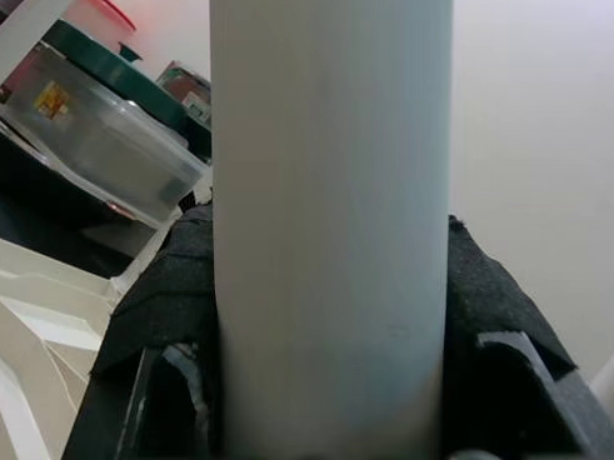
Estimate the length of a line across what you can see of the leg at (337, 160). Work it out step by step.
Physical span ≈ 2.8 cm
Edges: (216, 160), (448, 160)
Apparent span = 448 − 216 = 232 px
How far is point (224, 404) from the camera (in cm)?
6.2
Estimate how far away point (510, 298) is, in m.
0.063
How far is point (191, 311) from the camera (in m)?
0.061
